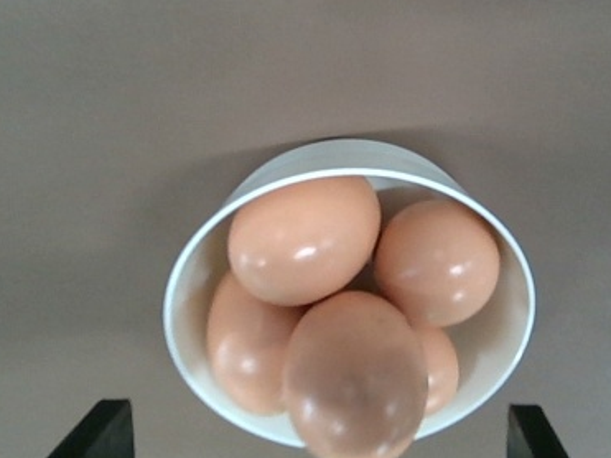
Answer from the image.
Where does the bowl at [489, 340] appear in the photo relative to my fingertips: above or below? Above
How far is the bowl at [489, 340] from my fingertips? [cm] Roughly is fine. Approx. 8 centimetres
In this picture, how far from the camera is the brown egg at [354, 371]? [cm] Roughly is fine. Approx. 18 centimetres
